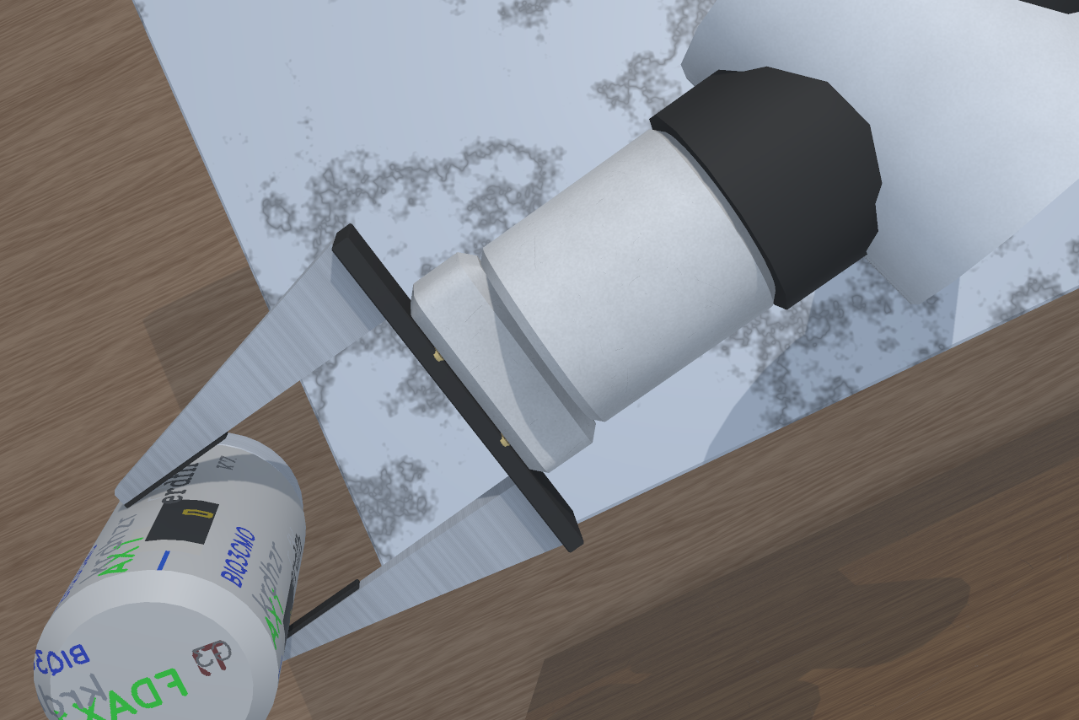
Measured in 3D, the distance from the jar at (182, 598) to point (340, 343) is 8.4 centimetres.
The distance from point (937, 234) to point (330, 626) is 22.0 centimetres.
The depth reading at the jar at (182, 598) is 27.5 centimetres.
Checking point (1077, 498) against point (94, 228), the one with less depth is point (1077, 498).
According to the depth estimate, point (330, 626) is 34.2 centimetres from the camera.
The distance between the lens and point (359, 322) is 31.2 centimetres.
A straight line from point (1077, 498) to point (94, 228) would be 116.0 centimetres long.
